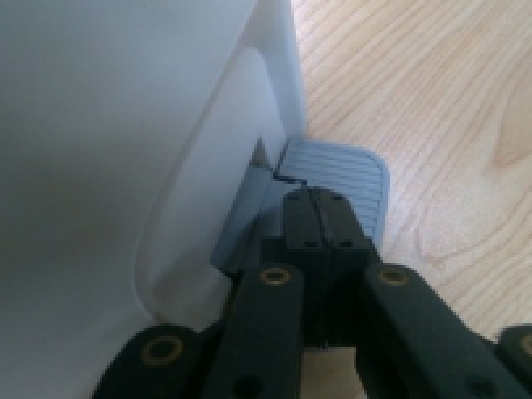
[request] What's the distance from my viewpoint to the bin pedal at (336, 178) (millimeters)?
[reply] About 125 mm.
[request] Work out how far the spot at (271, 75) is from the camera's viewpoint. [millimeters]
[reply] About 103 mm.
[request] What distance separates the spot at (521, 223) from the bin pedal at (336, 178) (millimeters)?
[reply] About 60 mm.
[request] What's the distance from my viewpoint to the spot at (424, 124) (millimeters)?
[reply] About 133 mm.
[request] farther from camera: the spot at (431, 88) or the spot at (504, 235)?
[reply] The spot at (431, 88).
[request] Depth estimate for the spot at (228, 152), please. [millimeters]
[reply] About 91 mm.
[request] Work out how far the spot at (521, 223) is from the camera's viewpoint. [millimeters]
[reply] About 112 mm.
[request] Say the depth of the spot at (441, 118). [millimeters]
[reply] About 133 mm.
